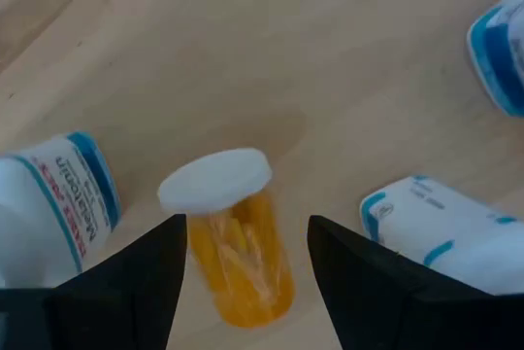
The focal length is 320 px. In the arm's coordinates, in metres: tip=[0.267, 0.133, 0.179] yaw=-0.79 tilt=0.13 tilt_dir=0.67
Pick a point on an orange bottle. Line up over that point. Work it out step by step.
Orange bottle: pixel (237, 248)
Going straight down, the gripper lands at: (251, 224)
Error right in the image: about -0.005 m
Error up in the image: about -0.009 m
Image right, in the arm's axes = (cos(yaw), sin(yaw)) = (cos(-0.79), sin(-0.79)) = (0.704, -0.710)
Image up, in the arm's axes = (-sin(yaw), cos(yaw)) = (0.710, 0.704)
Move = error right * image right + error up * image up = -0.005 * (0.704, -0.710) + (-0.009) * (0.710, 0.704) = (-0.010, -0.003) m
Target = tip + move = (0.267, 0.133) + (-0.010, -0.003) = (0.257, 0.130) m
Length of the move = sqrt((-0.010)^2 + (-0.003)^2) = 0.010 m
Lined up already (within 0.02 m)? 0.010 < 0.02, so yes
